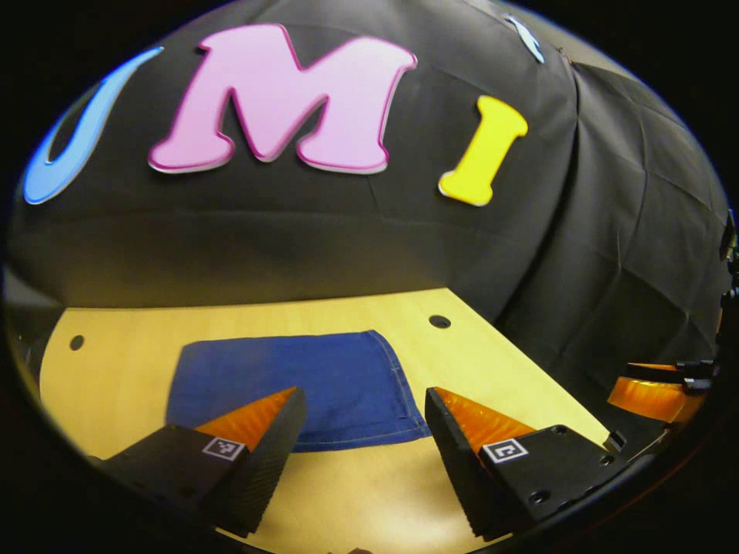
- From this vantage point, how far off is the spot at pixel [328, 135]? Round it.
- about 29 cm
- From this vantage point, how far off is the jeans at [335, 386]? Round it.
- about 32 cm
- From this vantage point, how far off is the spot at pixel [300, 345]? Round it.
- about 39 cm
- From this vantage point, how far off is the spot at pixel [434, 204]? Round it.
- about 45 cm
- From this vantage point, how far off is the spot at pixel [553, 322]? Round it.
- about 68 cm
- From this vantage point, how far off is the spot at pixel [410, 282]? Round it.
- about 58 cm
